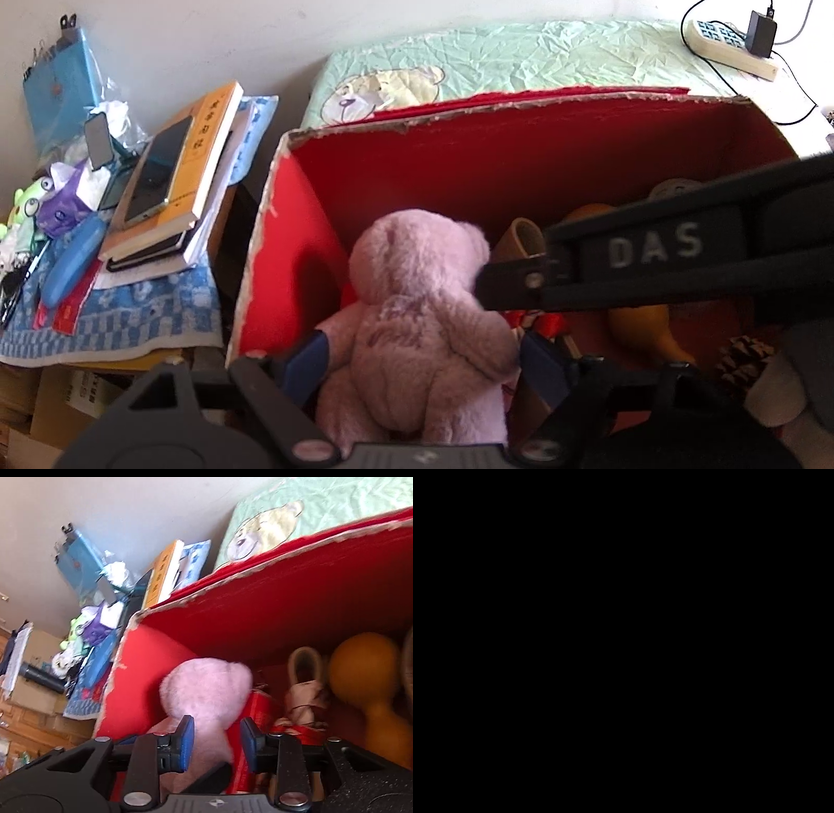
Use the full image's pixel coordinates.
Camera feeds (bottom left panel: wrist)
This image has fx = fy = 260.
Prompt: How much distance separates the camera from the bear at (206, 688)? Tell me briefly.
Response: Its depth is about 0.182 m.

Prompt: Tell me how much more distant the spot at pixel (166, 639) is than the spot at pixel (272, 560). Tell me briefly.
Response: About 0.122 m further away.

Prompt: How much distance separates the camera from the spot at pixel (76, 697)? Tell me briefly.
Response: Roughly 0.739 m.

Prompt: Compute the depth of the spot at pixel (157, 605) in camera coordinates. Tell me briefly.
Response: It's 0.216 m away.

